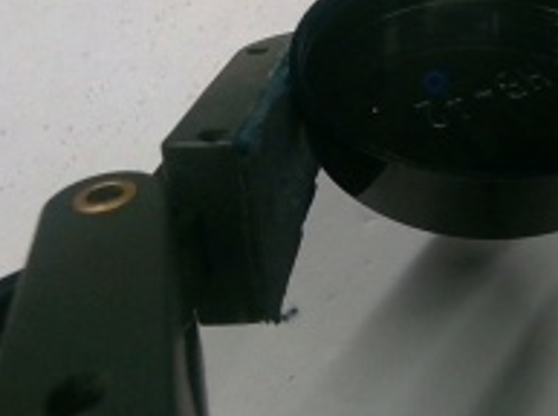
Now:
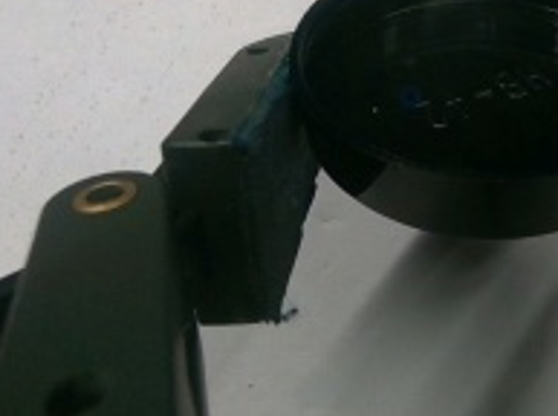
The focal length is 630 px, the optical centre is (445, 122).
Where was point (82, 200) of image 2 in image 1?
on the gripper
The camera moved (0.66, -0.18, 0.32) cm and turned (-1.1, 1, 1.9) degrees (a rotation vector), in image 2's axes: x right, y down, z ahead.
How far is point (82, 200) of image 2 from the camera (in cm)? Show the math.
Same point in image 1: it moves with the camera, so can't triangulate
Estimated depth ≈ 6.6 cm
